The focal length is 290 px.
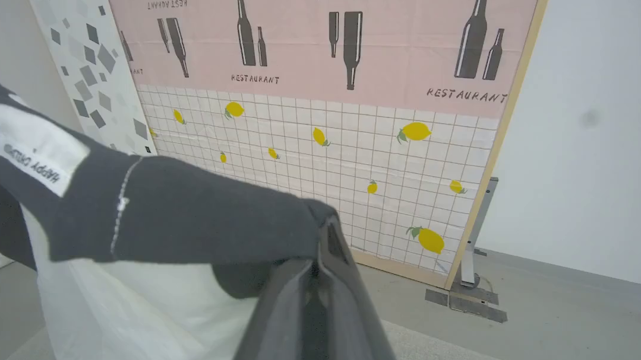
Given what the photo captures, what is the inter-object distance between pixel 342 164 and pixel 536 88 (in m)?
0.557

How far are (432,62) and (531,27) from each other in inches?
7.67

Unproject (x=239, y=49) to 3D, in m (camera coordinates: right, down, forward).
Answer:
(-0.243, -0.390, 0.882)

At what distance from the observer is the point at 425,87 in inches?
29.19

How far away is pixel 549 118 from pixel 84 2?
1579mm

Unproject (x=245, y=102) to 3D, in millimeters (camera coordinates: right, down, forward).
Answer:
(-245, -255, 966)

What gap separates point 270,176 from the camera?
1081mm

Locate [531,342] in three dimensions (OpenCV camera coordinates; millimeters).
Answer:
(619, 477, 852)

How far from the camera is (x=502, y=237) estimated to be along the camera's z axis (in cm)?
104.5

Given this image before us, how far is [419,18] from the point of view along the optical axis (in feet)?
2.229

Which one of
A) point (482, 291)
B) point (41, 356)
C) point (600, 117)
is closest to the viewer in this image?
point (41, 356)

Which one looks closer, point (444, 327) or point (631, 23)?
point (631, 23)

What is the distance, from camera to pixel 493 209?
1.010 m

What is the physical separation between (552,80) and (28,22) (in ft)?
6.241

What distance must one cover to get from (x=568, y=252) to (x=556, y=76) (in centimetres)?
58.0

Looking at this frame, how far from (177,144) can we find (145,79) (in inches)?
10.54

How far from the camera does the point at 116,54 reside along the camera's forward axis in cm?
108.4

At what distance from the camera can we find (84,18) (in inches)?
41.90

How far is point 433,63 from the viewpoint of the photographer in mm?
712

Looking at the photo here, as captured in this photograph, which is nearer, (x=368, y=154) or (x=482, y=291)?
(x=368, y=154)

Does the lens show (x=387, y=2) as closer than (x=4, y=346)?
Yes

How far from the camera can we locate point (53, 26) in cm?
114.7

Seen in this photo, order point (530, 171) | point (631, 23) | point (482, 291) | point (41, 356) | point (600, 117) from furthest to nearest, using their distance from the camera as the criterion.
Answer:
point (482, 291)
point (530, 171)
point (600, 117)
point (631, 23)
point (41, 356)
